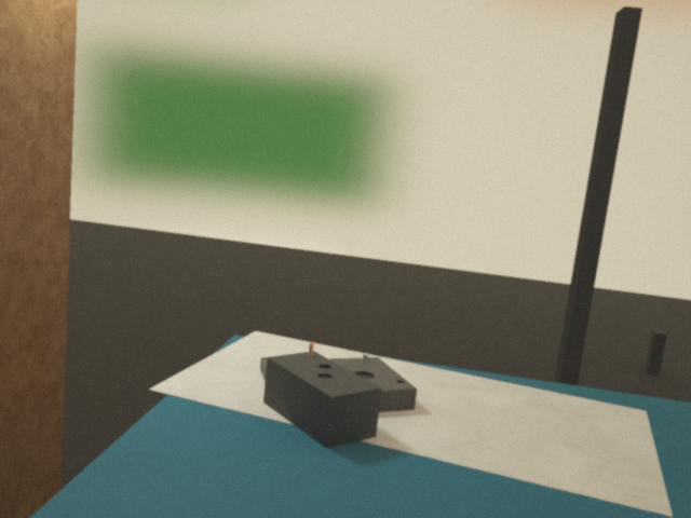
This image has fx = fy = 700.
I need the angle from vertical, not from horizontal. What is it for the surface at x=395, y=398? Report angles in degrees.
0°

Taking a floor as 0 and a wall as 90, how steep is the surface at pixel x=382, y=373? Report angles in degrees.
0°

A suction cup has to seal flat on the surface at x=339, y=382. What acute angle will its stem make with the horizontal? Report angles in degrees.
90°

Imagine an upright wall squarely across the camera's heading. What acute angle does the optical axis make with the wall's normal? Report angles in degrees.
10°

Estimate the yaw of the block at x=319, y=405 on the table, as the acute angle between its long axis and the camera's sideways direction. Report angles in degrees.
53°

